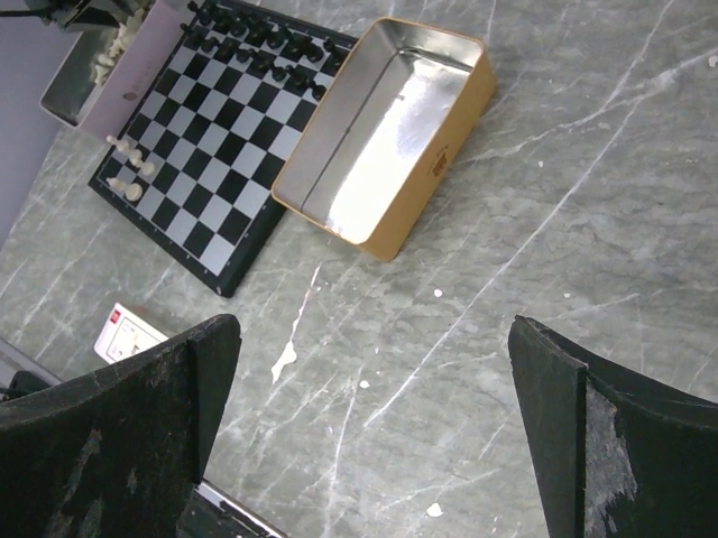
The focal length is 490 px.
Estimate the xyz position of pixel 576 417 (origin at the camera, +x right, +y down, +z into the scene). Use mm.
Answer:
(43, 29, 93)

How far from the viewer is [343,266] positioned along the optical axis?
0.434 meters

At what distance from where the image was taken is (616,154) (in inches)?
13.79

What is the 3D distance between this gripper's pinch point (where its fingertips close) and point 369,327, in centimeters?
25.9

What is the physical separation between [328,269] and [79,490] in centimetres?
36.5

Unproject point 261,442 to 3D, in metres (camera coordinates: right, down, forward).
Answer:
(-0.083, 0.149, 0.425)

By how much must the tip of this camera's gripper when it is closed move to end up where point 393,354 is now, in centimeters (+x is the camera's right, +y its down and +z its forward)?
(2.4, 5.1, 24.1)

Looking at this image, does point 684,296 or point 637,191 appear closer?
point 684,296

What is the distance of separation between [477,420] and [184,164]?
403mm

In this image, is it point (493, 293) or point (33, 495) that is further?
point (493, 293)

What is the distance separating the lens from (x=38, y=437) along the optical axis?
0.226 ft

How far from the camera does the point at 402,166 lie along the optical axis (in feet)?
1.408

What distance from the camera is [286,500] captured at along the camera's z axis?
400 mm

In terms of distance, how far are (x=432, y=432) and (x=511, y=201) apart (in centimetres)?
18.8

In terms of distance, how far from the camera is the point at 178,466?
111 mm

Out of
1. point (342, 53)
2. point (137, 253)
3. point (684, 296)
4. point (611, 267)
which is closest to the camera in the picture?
point (684, 296)

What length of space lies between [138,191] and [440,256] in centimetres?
36.0

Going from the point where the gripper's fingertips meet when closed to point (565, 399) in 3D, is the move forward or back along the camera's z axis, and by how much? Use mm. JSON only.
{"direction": "back", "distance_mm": 51}

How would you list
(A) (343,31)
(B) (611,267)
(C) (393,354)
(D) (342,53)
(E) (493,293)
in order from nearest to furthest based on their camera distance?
(B) (611,267), (E) (493,293), (C) (393,354), (D) (342,53), (A) (343,31)

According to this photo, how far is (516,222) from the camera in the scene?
0.372 metres

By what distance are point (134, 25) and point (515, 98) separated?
53.9 cm

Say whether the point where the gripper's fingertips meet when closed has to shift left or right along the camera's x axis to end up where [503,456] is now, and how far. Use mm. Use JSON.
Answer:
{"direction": "right", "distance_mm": 96}

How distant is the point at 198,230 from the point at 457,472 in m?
0.337

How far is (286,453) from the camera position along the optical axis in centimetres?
41.1

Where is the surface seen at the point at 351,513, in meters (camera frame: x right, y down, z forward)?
(-0.005, 0.187, 0.372)

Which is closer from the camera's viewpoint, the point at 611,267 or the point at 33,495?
the point at 33,495

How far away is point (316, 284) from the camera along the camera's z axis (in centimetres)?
44.1
